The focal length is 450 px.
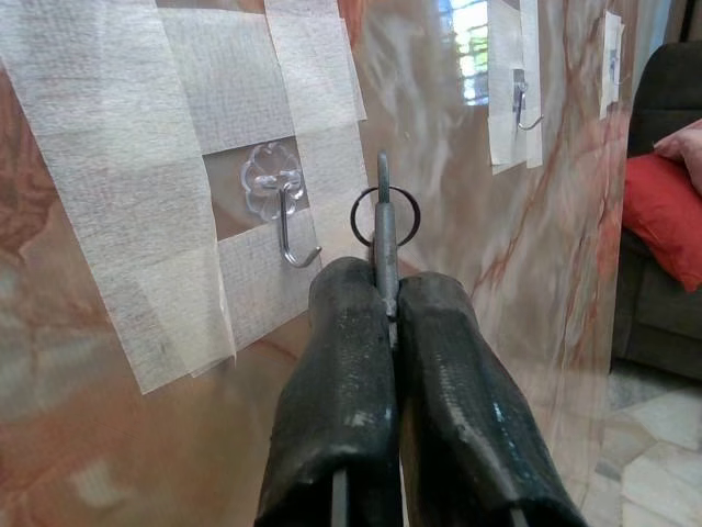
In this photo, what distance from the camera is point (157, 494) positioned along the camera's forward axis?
0.12 metres

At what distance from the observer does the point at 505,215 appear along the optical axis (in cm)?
28.1

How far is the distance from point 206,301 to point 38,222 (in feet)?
0.14

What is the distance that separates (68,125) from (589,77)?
0.44m

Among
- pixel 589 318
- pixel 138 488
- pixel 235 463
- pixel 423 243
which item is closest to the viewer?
pixel 138 488

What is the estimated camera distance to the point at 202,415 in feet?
0.40

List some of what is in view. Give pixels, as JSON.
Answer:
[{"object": "clear hook", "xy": [282, 214]}, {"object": "ring", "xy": [417, 216]}]

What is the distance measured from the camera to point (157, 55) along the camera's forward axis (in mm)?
102

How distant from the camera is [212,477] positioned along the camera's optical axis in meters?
0.13

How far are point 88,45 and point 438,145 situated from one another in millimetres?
147

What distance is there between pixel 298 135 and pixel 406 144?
0.06 meters

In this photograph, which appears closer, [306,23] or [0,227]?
[0,227]

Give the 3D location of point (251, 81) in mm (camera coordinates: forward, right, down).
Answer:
(122, -28, -49)

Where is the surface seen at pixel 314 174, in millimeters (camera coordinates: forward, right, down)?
(144, -13, -28)

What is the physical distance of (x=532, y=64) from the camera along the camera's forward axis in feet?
0.94

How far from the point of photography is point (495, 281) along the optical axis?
0.28 m

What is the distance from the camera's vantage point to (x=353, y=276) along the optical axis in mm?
96

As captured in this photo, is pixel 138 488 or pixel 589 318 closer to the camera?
pixel 138 488
